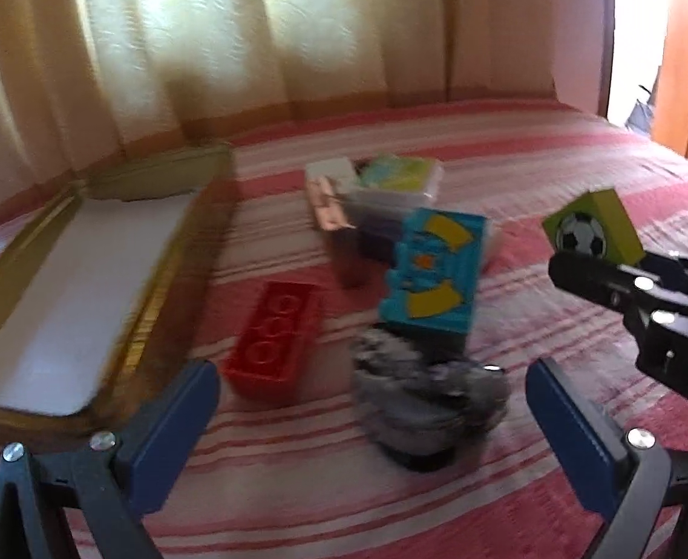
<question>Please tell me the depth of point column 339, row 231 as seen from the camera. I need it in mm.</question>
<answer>197 mm</answer>
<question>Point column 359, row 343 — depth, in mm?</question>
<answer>152 mm</answer>
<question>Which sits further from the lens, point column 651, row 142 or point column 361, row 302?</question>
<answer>point column 651, row 142</answer>
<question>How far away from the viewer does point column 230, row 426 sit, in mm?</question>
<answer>154 mm</answer>
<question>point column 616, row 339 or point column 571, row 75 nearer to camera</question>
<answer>point column 616, row 339</answer>
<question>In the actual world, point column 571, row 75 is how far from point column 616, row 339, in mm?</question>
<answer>756 mm</answer>
